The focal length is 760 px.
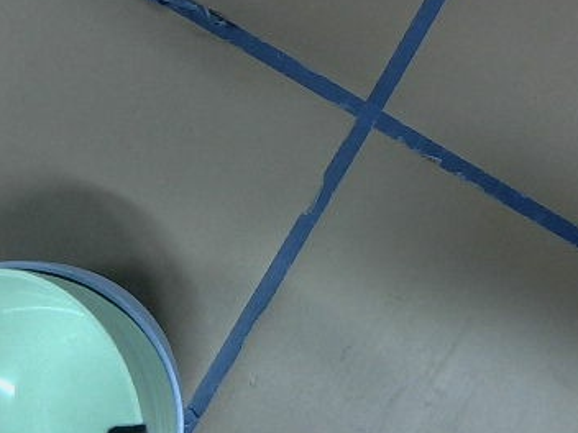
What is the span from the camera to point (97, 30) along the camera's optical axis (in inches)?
15.91

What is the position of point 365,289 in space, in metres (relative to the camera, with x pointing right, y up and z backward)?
(0.042, -0.040, -0.418)

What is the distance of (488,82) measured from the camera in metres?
0.40

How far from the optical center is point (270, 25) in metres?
0.40

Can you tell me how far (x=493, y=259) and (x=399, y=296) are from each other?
0.179 ft

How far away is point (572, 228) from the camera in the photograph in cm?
41.1

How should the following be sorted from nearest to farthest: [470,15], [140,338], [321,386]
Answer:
[140,338], [470,15], [321,386]

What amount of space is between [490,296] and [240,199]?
0.15m

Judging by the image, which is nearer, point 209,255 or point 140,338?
point 140,338

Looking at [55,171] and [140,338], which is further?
[55,171]

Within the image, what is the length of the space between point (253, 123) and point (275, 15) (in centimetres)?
5.9

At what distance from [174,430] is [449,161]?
0.20 m

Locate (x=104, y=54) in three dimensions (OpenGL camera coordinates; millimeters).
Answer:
(-99, 86, -406)

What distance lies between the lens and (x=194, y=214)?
41.6cm

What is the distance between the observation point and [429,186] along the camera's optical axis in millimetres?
410

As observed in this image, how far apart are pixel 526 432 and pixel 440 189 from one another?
0.14 metres

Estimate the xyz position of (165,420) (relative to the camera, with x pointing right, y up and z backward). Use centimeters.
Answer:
(-5.4, -8.8, -33.9)

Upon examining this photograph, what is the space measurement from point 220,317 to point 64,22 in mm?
180

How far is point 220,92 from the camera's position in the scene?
407 mm

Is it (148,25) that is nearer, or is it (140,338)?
(140,338)

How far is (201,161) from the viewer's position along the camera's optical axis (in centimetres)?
41.2

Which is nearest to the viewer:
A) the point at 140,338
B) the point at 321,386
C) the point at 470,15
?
the point at 140,338

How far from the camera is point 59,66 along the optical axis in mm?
407
